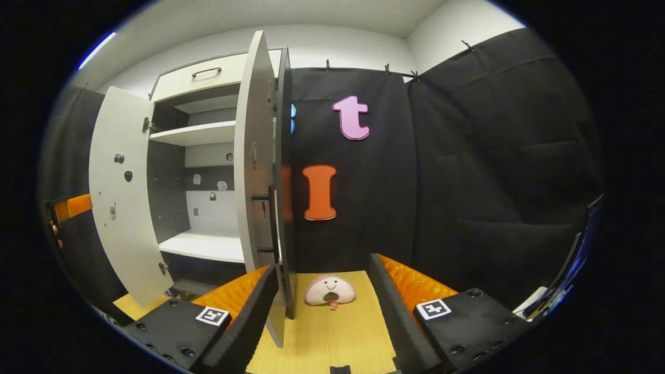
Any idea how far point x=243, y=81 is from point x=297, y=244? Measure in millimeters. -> 852 millimeters
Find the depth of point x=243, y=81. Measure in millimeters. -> 220 millimeters
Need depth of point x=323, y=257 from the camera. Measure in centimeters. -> 92.0 centimeters
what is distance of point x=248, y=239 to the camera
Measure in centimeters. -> 23.9 centimeters
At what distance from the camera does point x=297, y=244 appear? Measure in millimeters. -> 904 millimeters
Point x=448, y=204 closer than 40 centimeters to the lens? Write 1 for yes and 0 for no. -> 0
